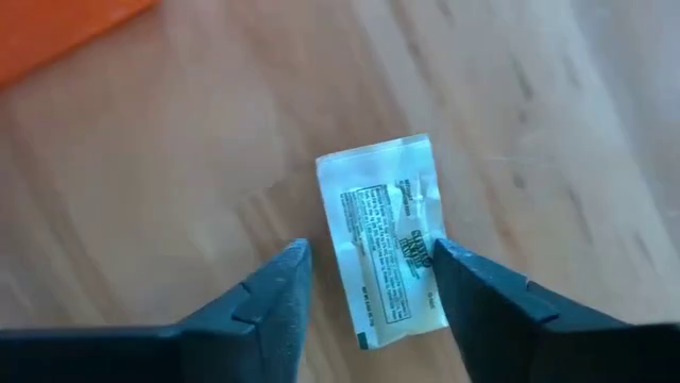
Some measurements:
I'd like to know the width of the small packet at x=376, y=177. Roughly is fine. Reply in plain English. My estimate is 3 centimeters.
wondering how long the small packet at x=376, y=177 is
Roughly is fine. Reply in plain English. Around 6 centimeters, longest side.
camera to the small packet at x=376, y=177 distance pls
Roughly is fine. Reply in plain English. Roughly 9 centimeters from the viewpoint.
